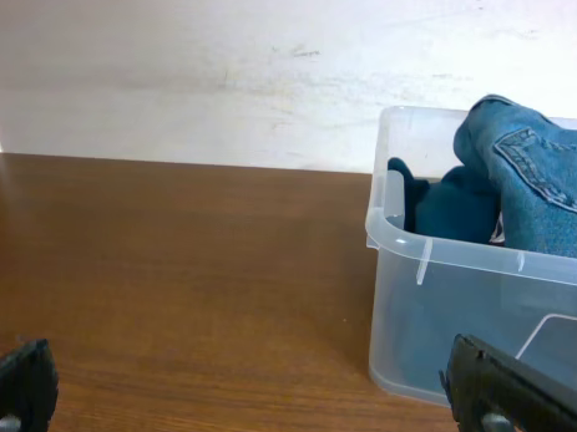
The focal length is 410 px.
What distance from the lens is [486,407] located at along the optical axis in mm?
85

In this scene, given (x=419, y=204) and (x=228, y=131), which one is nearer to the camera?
(x=419, y=204)

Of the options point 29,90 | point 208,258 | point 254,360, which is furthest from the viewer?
point 29,90

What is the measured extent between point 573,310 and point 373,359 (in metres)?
0.125

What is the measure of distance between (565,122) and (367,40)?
25.0 centimetres

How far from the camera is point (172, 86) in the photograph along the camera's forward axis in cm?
58.8

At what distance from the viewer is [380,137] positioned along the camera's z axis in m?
0.369

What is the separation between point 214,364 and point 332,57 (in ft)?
1.397

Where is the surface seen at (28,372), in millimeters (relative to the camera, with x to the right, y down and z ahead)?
(-54, 33, 79)

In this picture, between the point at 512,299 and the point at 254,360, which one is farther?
the point at 254,360

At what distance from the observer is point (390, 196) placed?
27.9 centimetres

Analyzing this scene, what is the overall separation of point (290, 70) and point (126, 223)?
11.95 inches

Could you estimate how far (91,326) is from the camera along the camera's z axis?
0.329 m

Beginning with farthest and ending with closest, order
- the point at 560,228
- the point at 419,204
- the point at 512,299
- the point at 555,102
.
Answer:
the point at 555,102 > the point at 419,204 > the point at 560,228 > the point at 512,299

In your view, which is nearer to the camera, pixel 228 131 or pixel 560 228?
pixel 560 228

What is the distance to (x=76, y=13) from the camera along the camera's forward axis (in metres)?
0.548

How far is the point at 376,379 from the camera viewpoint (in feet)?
0.969

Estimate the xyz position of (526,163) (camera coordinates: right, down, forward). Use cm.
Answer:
(15.8, -3.5, 28.1)

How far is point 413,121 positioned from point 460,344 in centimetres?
37.8

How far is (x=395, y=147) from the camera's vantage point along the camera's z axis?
44.6 cm

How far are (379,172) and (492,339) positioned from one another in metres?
0.129

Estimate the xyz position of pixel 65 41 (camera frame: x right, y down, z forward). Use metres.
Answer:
(-0.329, -0.258, 0.569)

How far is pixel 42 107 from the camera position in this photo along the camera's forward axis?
2.039ft
